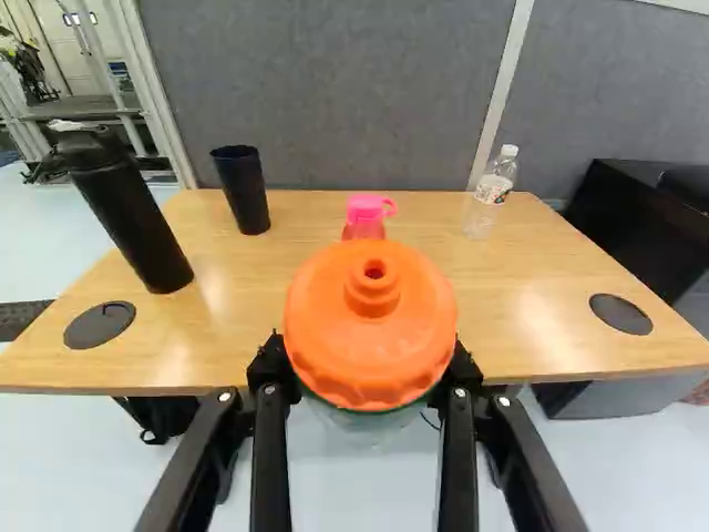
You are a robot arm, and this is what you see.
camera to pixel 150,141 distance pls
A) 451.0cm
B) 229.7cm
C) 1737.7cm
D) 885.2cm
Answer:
B) 229.7cm
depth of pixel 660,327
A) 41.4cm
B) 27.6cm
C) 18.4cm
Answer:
A) 41.4cm
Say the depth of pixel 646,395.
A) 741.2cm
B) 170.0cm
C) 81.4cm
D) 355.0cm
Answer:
C) 81.4cm
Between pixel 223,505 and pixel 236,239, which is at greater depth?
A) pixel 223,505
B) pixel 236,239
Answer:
A) pixel 223,505
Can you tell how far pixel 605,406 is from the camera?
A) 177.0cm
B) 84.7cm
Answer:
B) 84.7cm
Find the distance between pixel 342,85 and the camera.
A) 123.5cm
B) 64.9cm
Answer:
B) 64.9cm
